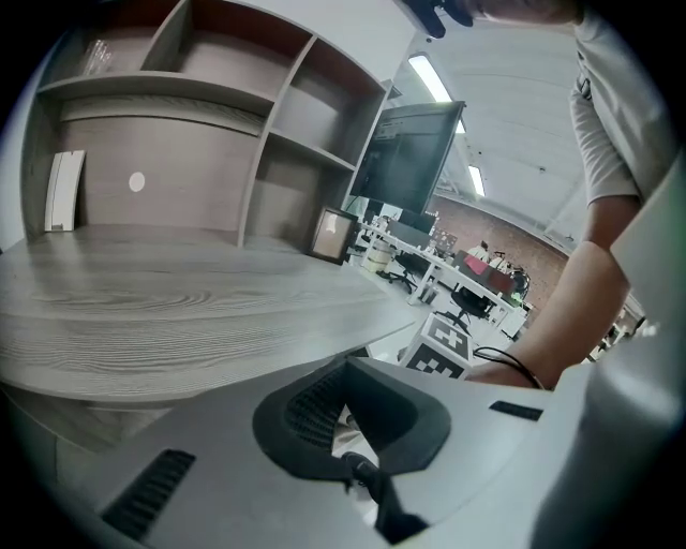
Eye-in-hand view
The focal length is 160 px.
Q: Please compute the straight-line distance between the spot at [227, 300] and the spot at [440, 232].
A) 0.88 meters
B) 2.54 meters
C) 0.52 meters
D) 1.50 meters
A: B) 2.54 meters
Q: Please compute the straight-line distance between the spot at [440, 347] and the spot at [459, 193].
A) 5.45 meters
B) 9.35 meters
A: A) 5.45 meters
Q: Please compute the straight-line distance between the spot at [462, 223] and the spot at [295, 202].
A) 2.28 meters
B) 5.00 meters
A: B) 5.00 meters
Q: Depth estimate for the spot at [462, 223], please.
A) 8.40 meters
B) 3.85 meters
A: B) 3.85 meters
Q: Pick the farther one: the spot at [440, 232] or the spot at [459, 193].
A) the spot at [440, 232]
B) the spot at [459, 193]
A: B) the spot at [459, 193]
